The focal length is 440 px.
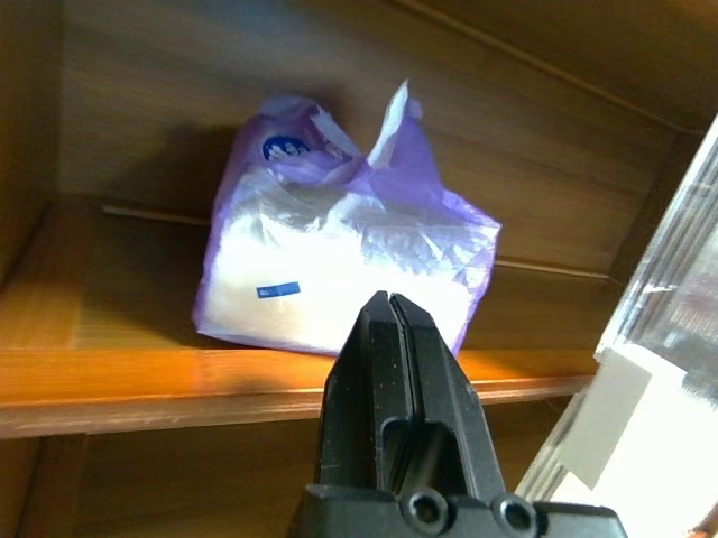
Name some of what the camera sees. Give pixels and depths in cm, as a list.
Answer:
- box [337,269]: 15.9 cm

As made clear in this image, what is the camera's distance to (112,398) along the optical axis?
12.7cm

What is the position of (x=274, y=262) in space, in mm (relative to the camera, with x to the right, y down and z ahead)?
(-29, -3, 154)

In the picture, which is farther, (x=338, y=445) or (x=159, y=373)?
(x=159, y=373)

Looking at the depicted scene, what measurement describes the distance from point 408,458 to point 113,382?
4.03 inches

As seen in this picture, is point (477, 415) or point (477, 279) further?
point (477, 279)

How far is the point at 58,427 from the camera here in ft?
0.400

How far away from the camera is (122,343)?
15.1 cm

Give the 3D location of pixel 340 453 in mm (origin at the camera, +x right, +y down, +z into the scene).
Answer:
(-3, 27, 66)

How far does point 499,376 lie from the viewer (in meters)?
0.208

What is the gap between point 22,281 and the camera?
6.77 inches

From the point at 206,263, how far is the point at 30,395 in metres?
0.062

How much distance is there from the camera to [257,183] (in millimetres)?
159

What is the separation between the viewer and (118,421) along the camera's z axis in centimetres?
12.8

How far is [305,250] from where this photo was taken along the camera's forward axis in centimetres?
15.5

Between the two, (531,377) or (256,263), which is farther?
(531,377)

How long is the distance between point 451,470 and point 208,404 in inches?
3.71
